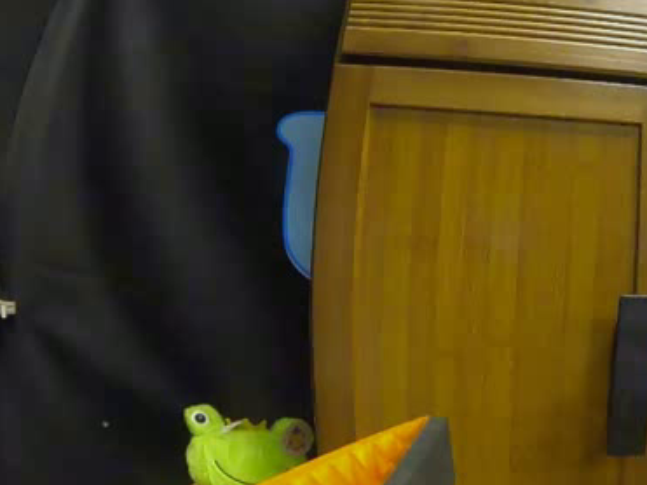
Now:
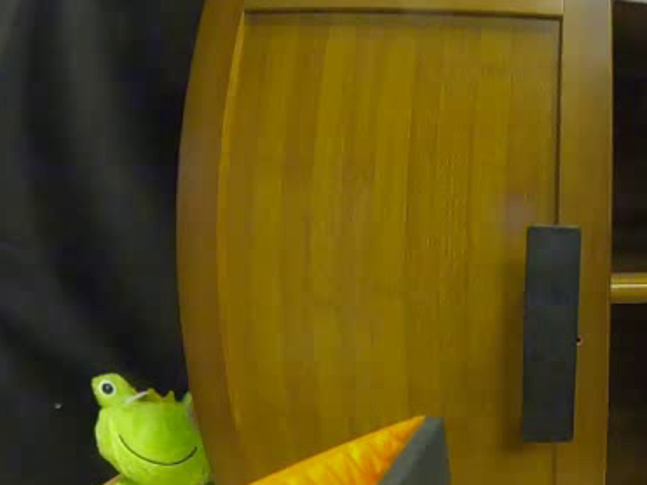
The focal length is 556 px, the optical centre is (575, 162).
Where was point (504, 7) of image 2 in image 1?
[595, 114]
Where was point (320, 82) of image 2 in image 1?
[443, 173]
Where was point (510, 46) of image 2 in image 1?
[599, 147]
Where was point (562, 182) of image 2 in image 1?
[641, 259]
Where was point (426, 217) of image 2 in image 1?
[533, 285]
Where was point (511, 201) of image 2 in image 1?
[601, 273]
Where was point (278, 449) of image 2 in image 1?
hidden
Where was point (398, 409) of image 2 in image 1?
[501, 435]
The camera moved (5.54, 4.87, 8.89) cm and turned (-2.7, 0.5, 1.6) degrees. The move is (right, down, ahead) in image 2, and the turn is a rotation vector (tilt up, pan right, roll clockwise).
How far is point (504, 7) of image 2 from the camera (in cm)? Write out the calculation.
In image 1: (595, 114)
Lens distortion: too large to triangulate
Estimated depth ≈ 34.0 cm
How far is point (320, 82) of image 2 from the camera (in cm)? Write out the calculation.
In image 1: (443, 173)
Lens distortion: too large to triangulate
Estimated depth ≈ 31.5 cm
